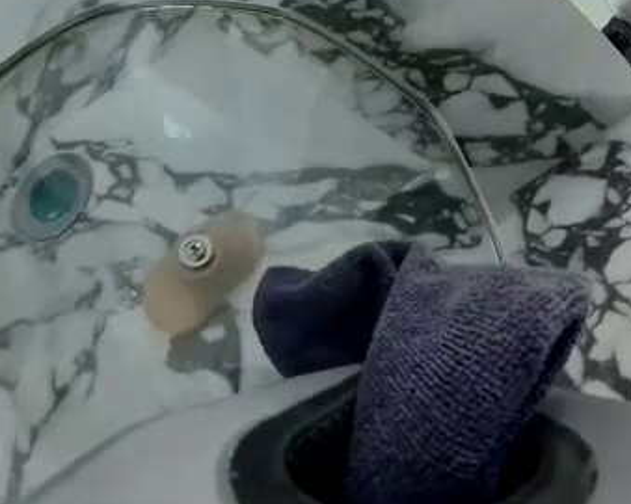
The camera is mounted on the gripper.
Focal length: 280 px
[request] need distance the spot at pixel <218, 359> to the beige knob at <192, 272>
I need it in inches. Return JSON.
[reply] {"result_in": 1.9}
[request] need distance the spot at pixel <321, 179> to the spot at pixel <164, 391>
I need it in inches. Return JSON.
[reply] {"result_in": 6.2}
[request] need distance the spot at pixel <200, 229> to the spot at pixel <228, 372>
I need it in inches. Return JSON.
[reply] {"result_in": 3.2}
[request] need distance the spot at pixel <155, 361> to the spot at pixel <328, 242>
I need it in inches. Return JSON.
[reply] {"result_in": 4.7}
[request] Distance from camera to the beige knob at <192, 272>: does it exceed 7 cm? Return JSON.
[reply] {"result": true}
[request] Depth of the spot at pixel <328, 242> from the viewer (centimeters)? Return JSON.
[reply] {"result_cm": 18.3}
